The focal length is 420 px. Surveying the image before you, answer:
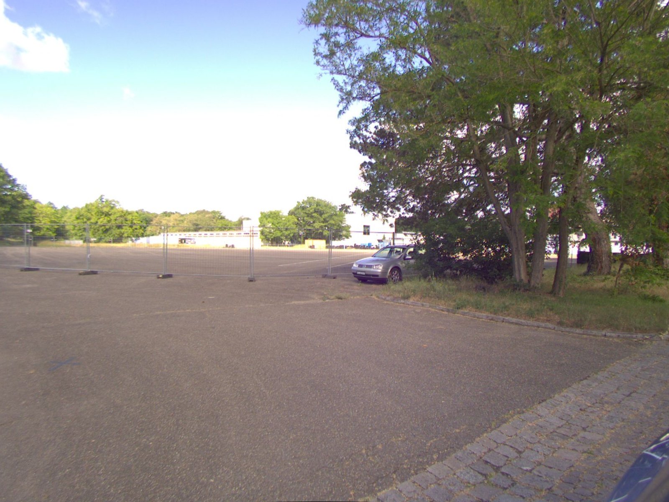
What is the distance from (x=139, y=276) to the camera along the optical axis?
52.6 ft

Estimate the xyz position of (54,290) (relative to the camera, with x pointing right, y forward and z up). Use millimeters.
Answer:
(-7876, 11439, -1071)

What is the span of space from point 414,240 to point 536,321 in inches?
213

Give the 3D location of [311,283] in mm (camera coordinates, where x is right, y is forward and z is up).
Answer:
(-824, 14989, -1109)

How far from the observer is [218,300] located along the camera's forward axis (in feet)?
34.3

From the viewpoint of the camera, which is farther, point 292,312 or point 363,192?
point 363,192

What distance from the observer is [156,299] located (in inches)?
399

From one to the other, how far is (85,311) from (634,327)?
1068cm

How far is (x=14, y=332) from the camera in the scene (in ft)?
21.3

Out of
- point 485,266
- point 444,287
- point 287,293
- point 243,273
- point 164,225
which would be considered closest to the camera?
point 444,287

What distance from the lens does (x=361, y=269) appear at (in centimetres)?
1524

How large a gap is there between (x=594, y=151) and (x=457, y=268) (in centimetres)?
581

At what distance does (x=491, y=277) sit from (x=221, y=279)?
9340 millimetres

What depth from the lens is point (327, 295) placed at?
11991 mm

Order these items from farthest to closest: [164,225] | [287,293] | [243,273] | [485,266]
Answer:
[243,273], [164,225], [485,266], [287,293]

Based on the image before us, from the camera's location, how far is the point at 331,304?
33.7 ft

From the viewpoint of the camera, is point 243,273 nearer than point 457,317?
No

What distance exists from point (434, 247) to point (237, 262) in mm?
17003

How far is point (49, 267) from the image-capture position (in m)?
19.3

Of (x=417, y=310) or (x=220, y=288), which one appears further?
(x=220, y=288)

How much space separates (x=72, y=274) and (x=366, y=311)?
13429 millimetres

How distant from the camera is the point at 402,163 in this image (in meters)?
11.2

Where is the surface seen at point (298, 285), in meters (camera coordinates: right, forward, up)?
(-1.22, 13.95, -1.13)
